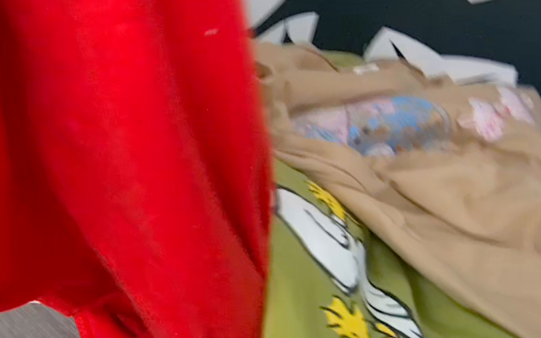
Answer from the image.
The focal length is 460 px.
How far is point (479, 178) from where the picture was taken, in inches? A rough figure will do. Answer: 14 in or so.
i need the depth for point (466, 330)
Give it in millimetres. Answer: Around 287 mm.
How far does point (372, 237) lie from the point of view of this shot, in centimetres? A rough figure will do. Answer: 31 cm or so.
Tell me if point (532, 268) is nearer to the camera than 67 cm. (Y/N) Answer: Y.
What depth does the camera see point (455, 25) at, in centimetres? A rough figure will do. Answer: Looks like 47 cm.
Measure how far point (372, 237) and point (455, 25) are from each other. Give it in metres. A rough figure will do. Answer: ~0.24 m
